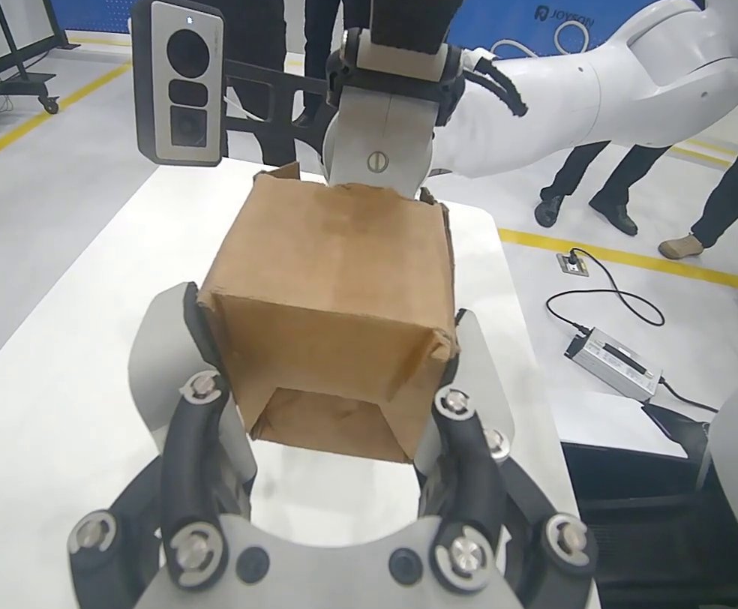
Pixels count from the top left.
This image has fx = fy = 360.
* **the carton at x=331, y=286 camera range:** 0.11m
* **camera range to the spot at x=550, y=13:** 2.39m
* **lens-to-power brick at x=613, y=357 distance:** 1.23m
